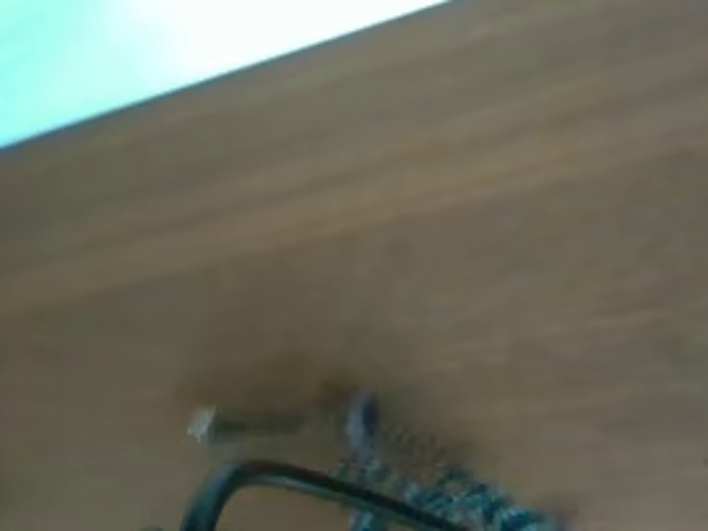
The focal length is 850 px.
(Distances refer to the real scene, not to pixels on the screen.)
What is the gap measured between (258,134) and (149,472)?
25.3 cm

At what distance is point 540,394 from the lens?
0.51 metres

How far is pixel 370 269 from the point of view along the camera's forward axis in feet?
1.84

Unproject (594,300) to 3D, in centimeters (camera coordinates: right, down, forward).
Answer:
(13.4, 2.0, 51.8)

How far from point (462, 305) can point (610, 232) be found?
9.4cm

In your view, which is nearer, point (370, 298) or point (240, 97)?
point (370, 298)

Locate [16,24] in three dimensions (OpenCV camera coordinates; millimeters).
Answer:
(-230, -166, 548)

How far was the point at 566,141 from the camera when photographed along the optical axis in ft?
1.81

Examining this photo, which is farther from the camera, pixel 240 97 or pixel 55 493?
pixel 240 97

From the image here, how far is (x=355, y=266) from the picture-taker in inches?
22.22

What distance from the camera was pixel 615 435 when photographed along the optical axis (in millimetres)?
493

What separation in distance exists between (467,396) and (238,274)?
175mm

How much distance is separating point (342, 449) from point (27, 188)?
34.3 cm

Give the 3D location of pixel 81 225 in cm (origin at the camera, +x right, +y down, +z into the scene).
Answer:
(-21.3, -3.2, 63.8)

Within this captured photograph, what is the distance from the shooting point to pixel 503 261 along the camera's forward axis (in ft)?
1.77

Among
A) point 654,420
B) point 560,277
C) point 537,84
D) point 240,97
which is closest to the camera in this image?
point 654,420

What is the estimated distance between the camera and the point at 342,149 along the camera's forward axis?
59.3 centimetres

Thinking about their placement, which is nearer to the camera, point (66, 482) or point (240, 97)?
point (66, 482)

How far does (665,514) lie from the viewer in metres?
0.47

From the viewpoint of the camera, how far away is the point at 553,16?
1.900 ft

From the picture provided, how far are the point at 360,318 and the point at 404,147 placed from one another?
120 millimetres

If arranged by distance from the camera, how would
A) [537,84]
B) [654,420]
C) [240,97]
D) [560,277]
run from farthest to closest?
1. [240,97]
2. [537,84]
3. [560,277]
4. [654,420]

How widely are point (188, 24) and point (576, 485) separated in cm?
38.3
